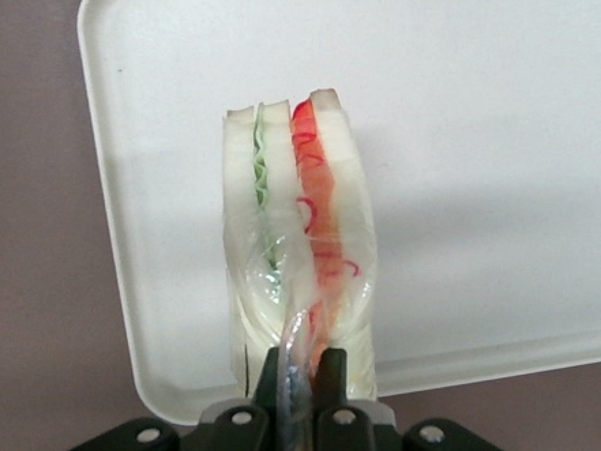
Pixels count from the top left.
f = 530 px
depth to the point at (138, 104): 30.4 centimetres
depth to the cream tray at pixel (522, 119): 31.9 centimetres
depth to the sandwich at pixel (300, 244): 16.7 centimetres
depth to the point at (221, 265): 32.6 centimetres
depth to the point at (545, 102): 31.8 centimetres
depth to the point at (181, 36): 29.8 centimetres
